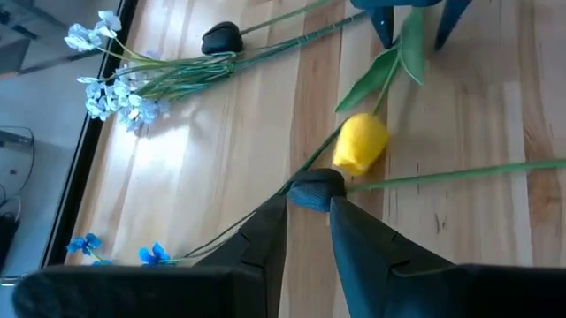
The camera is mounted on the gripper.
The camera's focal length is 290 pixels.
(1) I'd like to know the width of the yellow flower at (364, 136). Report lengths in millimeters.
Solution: Close to 33 millimeters.
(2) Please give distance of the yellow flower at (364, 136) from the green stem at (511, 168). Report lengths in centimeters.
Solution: About 9.7 centimeters, straight-line.
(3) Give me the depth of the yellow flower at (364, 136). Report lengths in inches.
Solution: That's 8.1 inches.
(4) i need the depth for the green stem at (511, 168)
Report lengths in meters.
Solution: About 0.188 meters from the camera.
